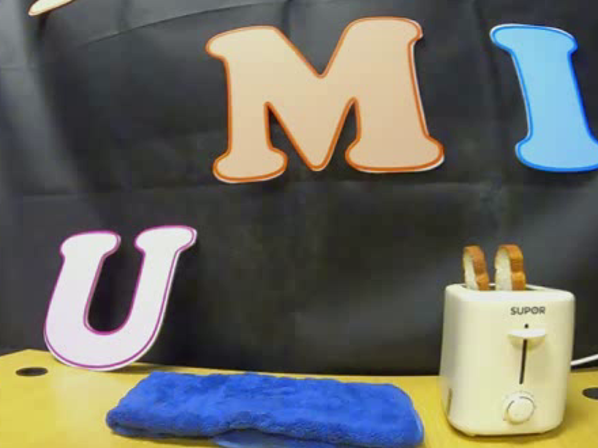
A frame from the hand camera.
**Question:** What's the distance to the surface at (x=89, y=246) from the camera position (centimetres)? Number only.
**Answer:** 81.2

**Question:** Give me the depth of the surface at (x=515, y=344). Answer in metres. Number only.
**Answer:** 0.381

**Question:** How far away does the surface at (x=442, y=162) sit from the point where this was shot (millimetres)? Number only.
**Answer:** 699

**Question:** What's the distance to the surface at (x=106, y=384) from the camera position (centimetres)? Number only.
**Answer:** 58.7

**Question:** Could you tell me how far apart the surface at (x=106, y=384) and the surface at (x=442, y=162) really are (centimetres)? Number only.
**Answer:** 68.1

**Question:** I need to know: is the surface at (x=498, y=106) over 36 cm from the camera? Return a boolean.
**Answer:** true

